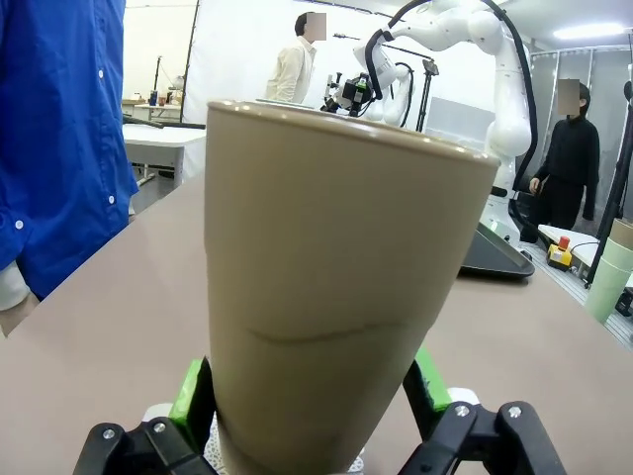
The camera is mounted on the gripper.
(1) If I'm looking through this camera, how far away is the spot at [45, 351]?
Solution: 189 millimetres
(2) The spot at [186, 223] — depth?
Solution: 445 millimetres
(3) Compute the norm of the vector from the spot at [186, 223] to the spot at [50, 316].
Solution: 240 millimetres
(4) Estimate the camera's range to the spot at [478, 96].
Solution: 2996 millimetres
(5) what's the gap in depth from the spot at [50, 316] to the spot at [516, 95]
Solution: 575 millimetres
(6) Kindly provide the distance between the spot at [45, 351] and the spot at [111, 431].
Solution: 163 millimetres
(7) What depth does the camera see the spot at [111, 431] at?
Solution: 83 millimetres
